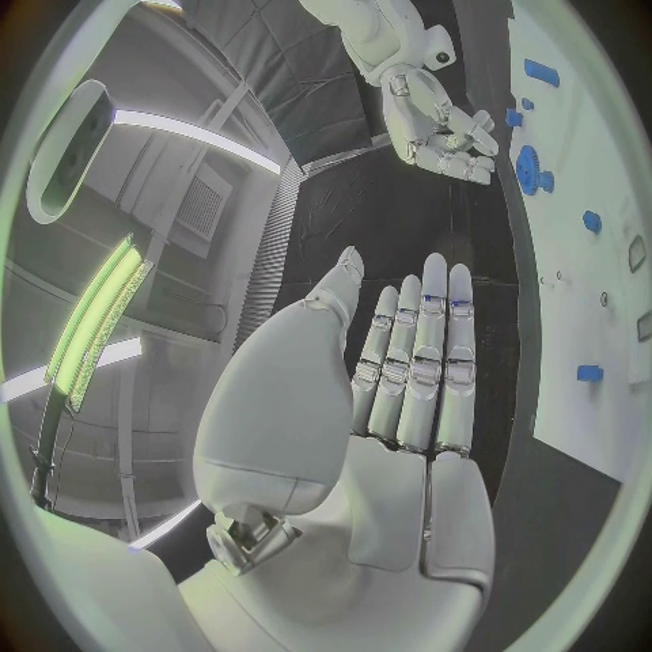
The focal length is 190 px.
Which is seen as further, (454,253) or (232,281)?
(232,281)

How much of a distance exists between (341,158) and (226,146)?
0.987m

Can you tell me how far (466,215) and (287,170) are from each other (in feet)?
5.647

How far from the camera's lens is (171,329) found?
1.302 m

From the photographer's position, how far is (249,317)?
4.566ft

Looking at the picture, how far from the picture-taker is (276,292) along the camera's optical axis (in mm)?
1233

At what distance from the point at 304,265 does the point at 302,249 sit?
0.117 metres

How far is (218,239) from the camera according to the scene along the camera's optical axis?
1.620 m

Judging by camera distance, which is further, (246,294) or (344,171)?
(246,294)

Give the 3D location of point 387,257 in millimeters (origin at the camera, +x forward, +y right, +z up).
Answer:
(788, 267, 266)

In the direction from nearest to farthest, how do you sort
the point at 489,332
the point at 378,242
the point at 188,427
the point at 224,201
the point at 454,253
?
1. the point at 489,332
2. the point at 454,253
3. the point at 378,242
4. the point at 188,427
5. the point at 224,201

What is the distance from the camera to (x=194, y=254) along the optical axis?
145.7 cm

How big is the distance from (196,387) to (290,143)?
1.896m

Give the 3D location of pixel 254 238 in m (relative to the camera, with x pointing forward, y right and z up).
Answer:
(1.593, -0.720, 0.704)

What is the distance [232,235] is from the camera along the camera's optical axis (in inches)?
66.74

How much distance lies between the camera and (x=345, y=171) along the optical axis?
1060 millimetres

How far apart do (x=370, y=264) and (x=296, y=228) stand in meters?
0.683

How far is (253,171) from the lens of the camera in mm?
1810

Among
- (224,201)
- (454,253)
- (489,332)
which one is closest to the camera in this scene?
(489,332)

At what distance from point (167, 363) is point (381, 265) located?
1.818 meters

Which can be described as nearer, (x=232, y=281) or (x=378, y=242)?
(x=378, y=242)

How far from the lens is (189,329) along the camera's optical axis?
1.451 metres

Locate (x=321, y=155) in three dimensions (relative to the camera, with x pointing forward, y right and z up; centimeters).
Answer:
(113.5, -6.2, 104.4)
